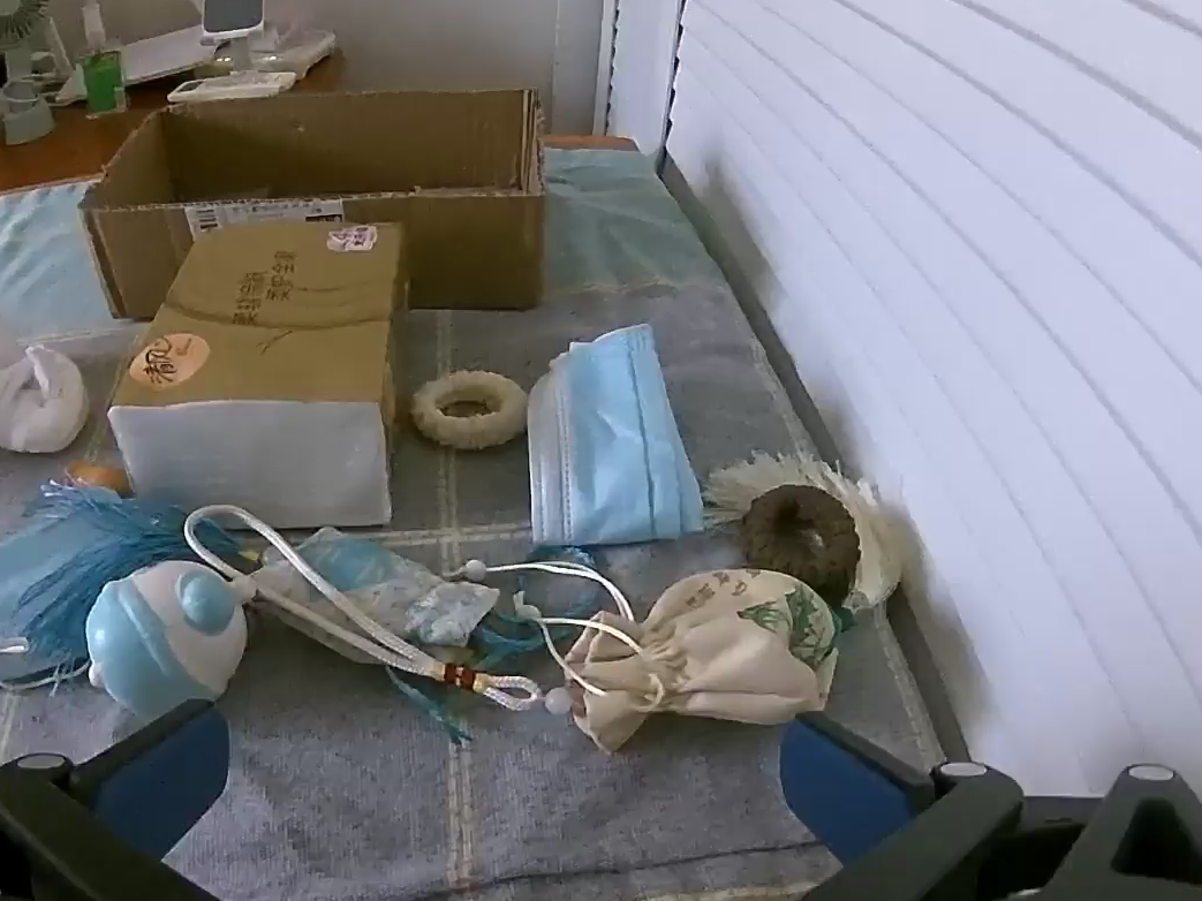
Would the horizontal pixel coordinate of the centre be larger than that of the dark brown hair scrunchie?
No.
Which would be the incorrect pick if the instruction was 'take the one on the right in this view', the dark brown hair scrunchie or the blue face mask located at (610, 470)?
The blue face mask.
